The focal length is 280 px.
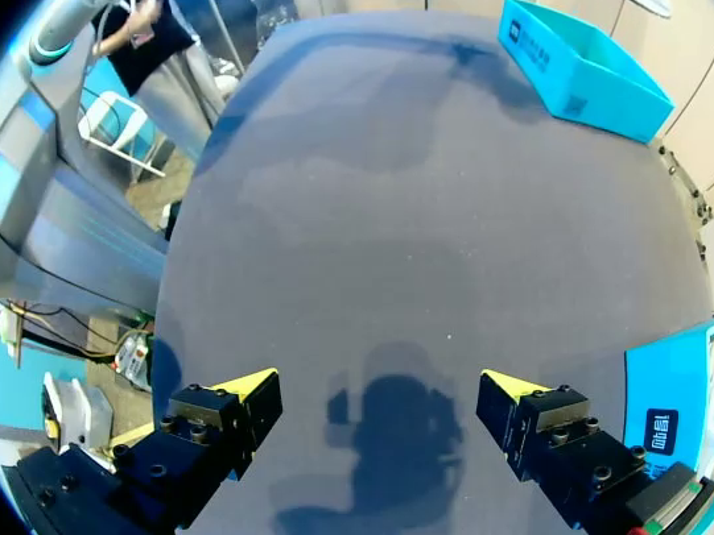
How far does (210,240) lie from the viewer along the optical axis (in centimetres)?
35.6

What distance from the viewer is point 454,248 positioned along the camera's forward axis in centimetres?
29.9

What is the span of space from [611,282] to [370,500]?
0.397 meters

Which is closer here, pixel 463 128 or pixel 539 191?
pixel 539 191

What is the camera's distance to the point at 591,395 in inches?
8.29

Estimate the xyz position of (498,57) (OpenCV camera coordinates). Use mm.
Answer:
(306, -485, 435)

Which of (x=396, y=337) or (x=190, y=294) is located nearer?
(x=396, y=337)

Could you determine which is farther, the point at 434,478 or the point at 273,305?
the point at 273,305

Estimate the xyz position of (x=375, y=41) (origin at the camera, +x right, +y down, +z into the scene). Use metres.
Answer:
(0.030, -0.541, 0.500)

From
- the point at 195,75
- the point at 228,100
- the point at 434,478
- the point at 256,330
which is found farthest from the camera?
the point at 195,75

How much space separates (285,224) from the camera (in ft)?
1.125

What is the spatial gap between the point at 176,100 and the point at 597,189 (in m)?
1.325

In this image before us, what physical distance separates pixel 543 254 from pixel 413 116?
279mm

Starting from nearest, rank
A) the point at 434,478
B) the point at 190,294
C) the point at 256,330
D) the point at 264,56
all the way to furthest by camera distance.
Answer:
the point at 434,478 → the point at 256,330 → the point at 190,294 → the point at 264,56

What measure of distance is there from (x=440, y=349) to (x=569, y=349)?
0.516 ft

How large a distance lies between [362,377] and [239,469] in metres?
0.209

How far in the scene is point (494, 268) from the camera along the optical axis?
0.932 feet

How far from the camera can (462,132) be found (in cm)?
35.8

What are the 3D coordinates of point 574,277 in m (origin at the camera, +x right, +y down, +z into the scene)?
(0.263, 0.011, 0.262)

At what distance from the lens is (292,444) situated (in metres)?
0.251

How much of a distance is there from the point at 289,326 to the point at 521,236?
0.291 metres

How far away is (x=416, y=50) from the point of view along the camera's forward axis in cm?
46.4

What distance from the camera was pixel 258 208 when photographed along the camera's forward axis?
359mm
